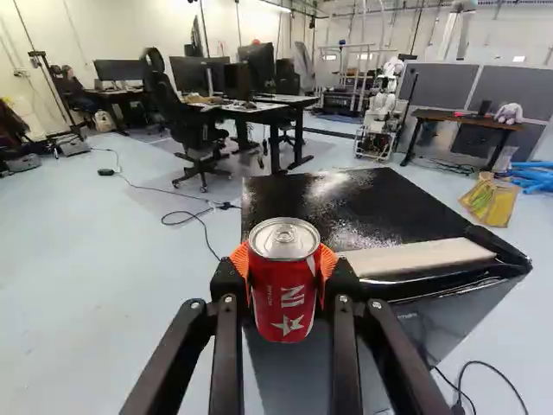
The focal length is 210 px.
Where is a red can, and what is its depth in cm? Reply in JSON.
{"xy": [285, 244], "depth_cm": 16.0}
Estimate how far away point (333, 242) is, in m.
0.38
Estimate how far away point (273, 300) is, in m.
0.17
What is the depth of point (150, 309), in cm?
107.9
